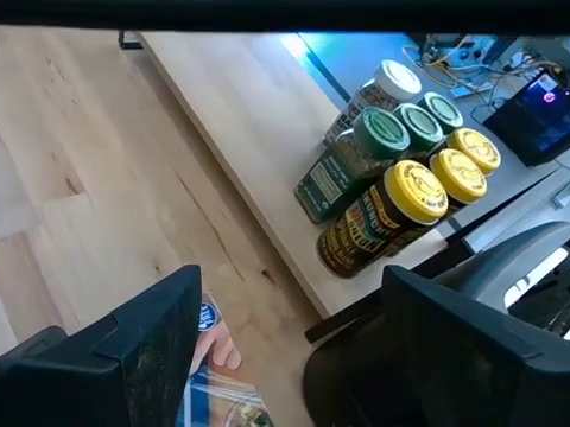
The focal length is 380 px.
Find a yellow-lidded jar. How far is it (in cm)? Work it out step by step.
Position in the image: (468, 141)
Edge pixels: (454, 132), (497, 165)
Size in pixels = √((497 - 454)² + (165 - 132)²) = 54 px
Actual size ≈ 4.8 cm
Depth = focal length × actual size / size in pixels = 380 × 4.8 / 54 = 33.8 cm
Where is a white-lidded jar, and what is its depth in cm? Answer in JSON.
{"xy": [394, 88], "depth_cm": 35.0}
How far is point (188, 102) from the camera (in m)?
0.387
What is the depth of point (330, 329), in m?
0.321
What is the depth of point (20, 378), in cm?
3.6
